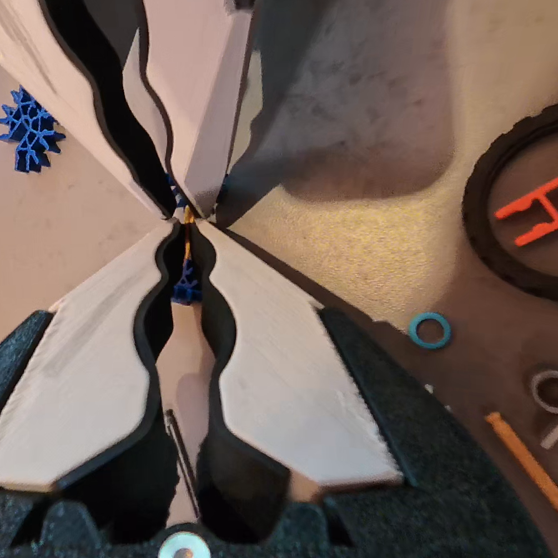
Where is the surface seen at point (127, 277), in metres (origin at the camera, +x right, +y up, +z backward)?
(-0.037, 0.000, -0.101)

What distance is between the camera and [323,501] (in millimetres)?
65

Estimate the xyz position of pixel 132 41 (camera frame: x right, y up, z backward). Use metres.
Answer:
(-0.055, 0.088, -0.157)

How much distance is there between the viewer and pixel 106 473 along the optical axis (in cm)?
6.2

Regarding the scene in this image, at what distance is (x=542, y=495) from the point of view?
0.392 feet

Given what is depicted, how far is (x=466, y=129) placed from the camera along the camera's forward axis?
4.92 inches

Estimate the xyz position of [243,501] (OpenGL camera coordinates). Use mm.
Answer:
(-7, -37, -74)

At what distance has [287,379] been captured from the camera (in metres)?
0.081

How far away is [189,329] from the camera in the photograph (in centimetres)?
15.2

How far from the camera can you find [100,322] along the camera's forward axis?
3.42 inches

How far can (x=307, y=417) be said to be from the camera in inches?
2.95

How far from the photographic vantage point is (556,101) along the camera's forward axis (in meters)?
0.119
